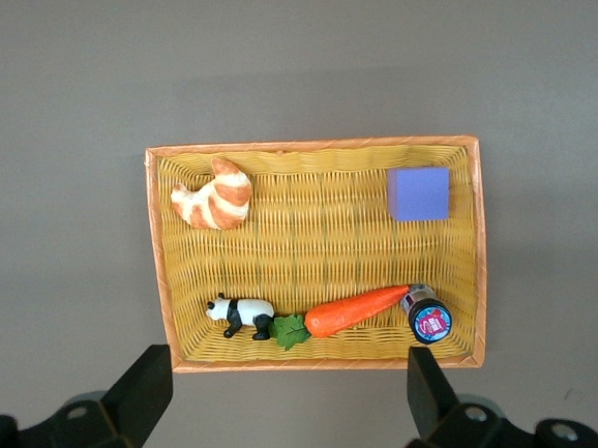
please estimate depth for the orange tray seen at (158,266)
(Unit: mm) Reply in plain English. It's roughly 499 mm from the lens.
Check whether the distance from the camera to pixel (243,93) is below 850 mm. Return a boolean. True
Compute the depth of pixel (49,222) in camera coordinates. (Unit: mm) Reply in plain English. 569 mm or so.
